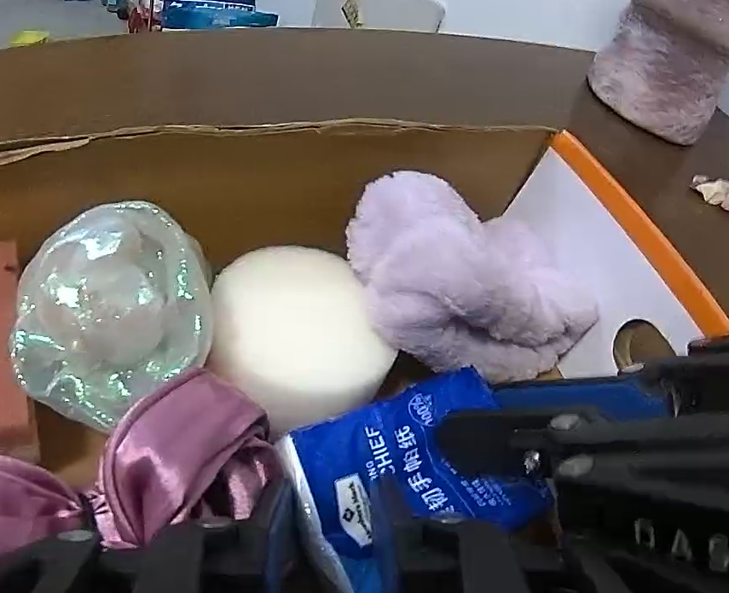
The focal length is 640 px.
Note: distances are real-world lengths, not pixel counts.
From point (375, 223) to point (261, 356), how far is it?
2.09 inches

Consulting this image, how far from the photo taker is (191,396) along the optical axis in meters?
0.142

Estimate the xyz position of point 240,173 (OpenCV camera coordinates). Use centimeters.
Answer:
(-3.9, -4.0, 19.9)

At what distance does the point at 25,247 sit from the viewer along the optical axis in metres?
0.180

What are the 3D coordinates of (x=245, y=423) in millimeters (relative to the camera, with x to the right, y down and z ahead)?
(-28, 29, 144)

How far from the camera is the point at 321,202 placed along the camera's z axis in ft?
0.734

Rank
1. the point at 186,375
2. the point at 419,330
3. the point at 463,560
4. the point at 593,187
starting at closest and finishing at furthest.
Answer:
the point at 463,560 → the point at 186,375 → the point at 419,330 → the point at 593,187

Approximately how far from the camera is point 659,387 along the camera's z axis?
0.520 ft

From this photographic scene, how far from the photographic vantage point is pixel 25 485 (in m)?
0.120

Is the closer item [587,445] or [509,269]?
[587,445]

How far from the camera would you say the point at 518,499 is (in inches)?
6.69

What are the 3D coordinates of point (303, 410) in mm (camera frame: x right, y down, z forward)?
(-17, 32, 178)

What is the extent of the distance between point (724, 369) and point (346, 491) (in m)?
0.105

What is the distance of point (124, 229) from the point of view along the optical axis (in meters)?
0.150

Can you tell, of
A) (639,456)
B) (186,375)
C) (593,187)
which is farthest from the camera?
(593,187)

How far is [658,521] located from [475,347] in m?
0.109

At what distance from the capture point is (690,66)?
0.414 metres

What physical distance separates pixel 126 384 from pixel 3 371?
3.6 cm

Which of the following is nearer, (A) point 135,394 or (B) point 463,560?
(B) point 463,560

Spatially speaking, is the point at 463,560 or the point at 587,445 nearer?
the point at 463,560

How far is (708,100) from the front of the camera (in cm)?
43.5

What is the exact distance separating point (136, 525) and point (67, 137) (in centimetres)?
11.0
